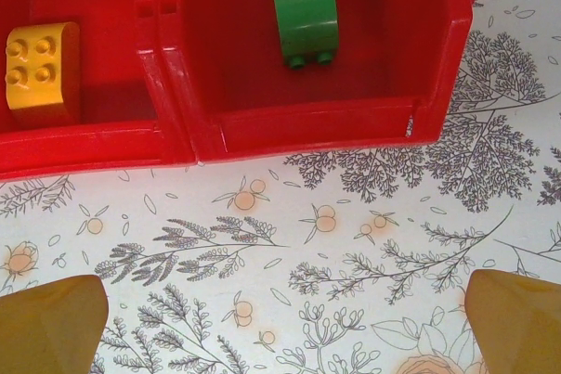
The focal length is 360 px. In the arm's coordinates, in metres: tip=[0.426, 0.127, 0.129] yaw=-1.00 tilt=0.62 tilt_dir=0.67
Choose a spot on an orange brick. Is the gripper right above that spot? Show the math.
Orange brick: pixel (40, 66)
Where the gripper would land: (298, 251)
Gap right in the picture ≈ -0.141 m
Gap up in the picture ≈ 0.104 m
Picture right, in the arm's axes = (cos(yaw), sin(yaw)) = (cos(-1.00), sin(-1.00)) = (0.540, -0.841)
Picture up, in the arm's axes = (-sin(yaw), cos(yaw)) = (0.841, 0.540)
Move = gap right * picture right + gap up * picture up = -0.141 * (0.540, -0.841) + 0.104 * (0.841, 0.540) = (0.011, 0.175) m
Goal = tip + move = (0.426, 0.127) + (0.011, 0.175) = (0.437, 0.302) m
Length of the move = sqrt(0.011^2 + 0.175^2) = 0.175 m
Lined up (within 0.02 m)? 0.175 >= 0.02, so no
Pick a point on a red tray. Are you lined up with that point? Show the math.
Red tray: pixel (298, 131)
Where the gripper would land: (298, 251)
Gap right in the picture ≈ 0.003 m
Gap up in the picture ≈ 0.060 m
Picture right, in the arm's axes = (cos(yaw), sin(yaw)) = (cos(-1.00), sin(-1.00)) = (0.540, -0.841)
Picture up, in the arm's axes = (-sin(yaw), cos(yaw)) = (0.841, 0.540)
Move = gap right * picture right + gap up * picture up = 0.003 * (0.540, -0.841) + 0.060 * (0.841, 0.540) = (0.052, 0.030) m
Goal = tip + move = (0.426, 0.127) + (0.052, 0.030) = (0.478, 0.157) m
Length of the move = sqrt(0.052^2 + 0.030^2) = 0.060 m
Lined up (within 0.02 m)? 0.060 >= 0.02, so no
